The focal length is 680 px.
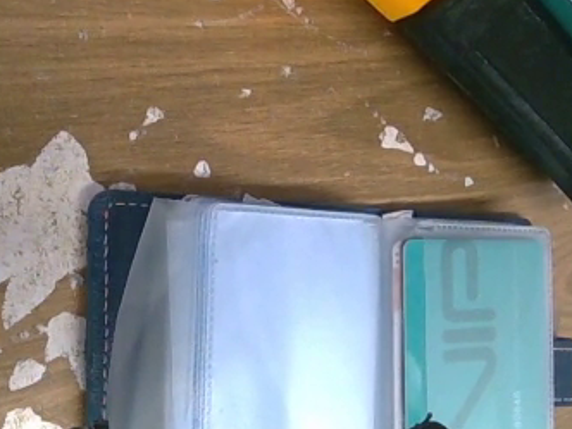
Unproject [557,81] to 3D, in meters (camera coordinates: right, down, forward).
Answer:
(0.074, -0.036, 0.189)

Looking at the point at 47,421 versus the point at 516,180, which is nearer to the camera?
the point at 47,421

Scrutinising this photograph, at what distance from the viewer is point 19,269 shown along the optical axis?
0.141 m

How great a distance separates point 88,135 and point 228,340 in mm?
56

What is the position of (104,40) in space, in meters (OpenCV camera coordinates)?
(-0.042, -0.040, 0.155)

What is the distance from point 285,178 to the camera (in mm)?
184

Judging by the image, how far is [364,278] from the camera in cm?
18.1

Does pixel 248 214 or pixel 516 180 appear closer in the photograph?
pixel 248 214

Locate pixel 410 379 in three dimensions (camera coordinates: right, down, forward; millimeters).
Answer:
(35, 46, 191)

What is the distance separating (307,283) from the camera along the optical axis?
0.168 metres

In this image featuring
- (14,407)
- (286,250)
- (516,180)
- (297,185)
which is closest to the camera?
(14,407)

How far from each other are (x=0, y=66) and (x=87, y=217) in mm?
37

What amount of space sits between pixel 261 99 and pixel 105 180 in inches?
1.94

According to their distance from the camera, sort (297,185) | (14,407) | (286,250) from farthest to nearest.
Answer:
(297,185) > (286,250) > (14,407)

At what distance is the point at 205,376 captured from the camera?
0.149m

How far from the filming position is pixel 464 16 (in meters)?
0.177

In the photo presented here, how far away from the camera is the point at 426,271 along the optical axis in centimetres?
19.6

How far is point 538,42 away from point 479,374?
0.314 feet

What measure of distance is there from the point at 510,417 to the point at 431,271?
53 mm

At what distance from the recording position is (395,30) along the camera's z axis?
0.211 m

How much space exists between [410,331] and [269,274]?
0.175 feet

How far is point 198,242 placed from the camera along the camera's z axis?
0.150 meters

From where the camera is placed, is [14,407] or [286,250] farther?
[286,250]
